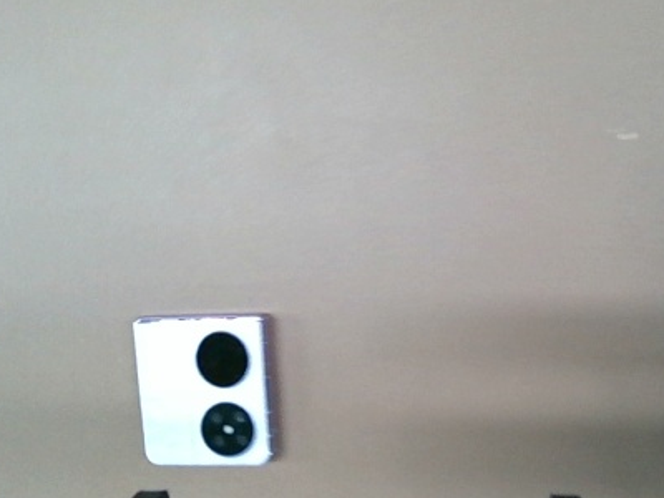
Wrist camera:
If I'm looking through this camera, how far away is pixel (583, 311)? Roughly is fine.
Answer: Estimated at 333mm.
If you measured straight from the lilac-white phone at (208, 387) to pixel (583, 311) with a ruler, what would you get? Roughly is fine.
Answer: About 214mm.
How far back from the lens is pixel (390, 465)? Roughly is fine.
Answer: That's 361mm.
Looking at this photo, what's the depth of the lilac-white phone at (208, 387)? Roughly is fine.
Answer: 373mm, roughly.
Estimate the camera's range to pixel (136, 377). Roughly is fine.
Answer: 391mm, roughly.
Guess how far pixel (5, 22) is from the lens. Roughly is fine.
Answer: I'd say 393mm.
At what distance from the camera does pixel (412, 191) appear? Roughly is fine.
Answer: It's about 349mm away.
